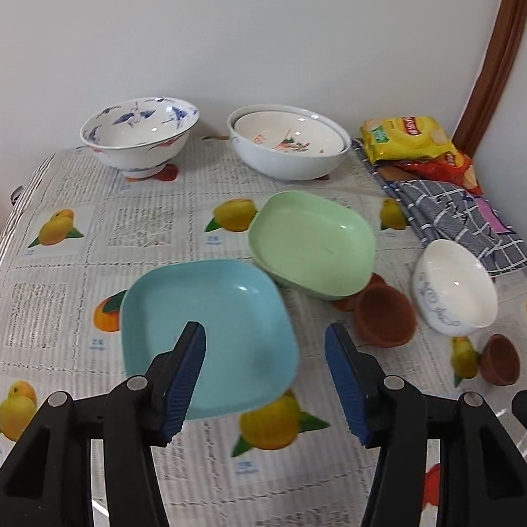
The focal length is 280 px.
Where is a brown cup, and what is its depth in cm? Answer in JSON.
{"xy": [383, 311], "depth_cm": 27.2}
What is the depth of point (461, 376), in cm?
25.1
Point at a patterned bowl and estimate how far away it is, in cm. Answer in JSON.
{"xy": [133, 135], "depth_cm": 41.2}
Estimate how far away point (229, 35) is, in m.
0.365
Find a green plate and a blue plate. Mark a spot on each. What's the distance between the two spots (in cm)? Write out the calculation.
Green plate: pixel (311, 243), depth ≈ 34.6 cm
Blue plate: pixel (252, 357), depth ≈ 23.7 cm
Gap across the image ≈ 12.5 cm
Depth gap = 34.6 - 23.7 = 10.9 cm
Straight-line distance = sqrt(gap across the image^2 + depth gap^2) = sqrt(12.5^2 + 10.9^2) = 16.6 cm
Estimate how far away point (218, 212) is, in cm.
34.5
